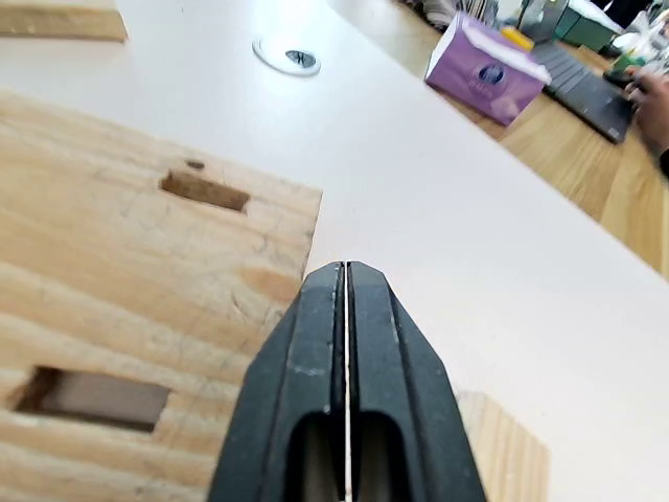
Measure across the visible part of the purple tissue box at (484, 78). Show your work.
Actual span ≈ 8.9 cm
Edge pixels: (470, 105), (506, 39)
Span in the image = √((506 − 470)² + (105 − 39)²) = 75 px
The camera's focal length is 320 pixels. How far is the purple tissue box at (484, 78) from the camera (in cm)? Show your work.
Distance from the camera = focal length × actual span ÷ span in the image = 320 × 8.9 ÷ 75 = 38.0 cm
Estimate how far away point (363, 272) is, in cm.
8.6
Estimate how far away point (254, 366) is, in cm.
6.2
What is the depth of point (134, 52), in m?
0.214
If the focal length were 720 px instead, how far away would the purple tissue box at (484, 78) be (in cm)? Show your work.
Distance from the camera = focal length × actual span ÷ span in the image = 720 × 8.9 ÷ 75 = 85.4 cm
